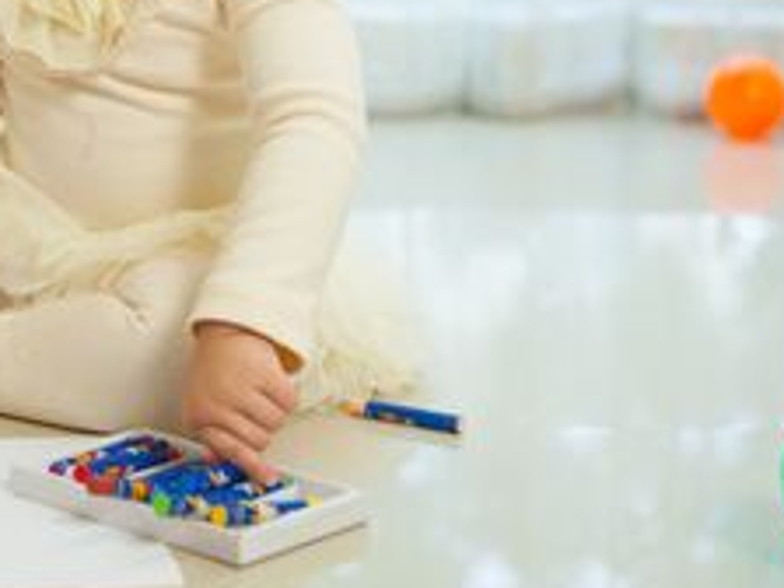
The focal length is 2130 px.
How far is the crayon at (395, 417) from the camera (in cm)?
123.4
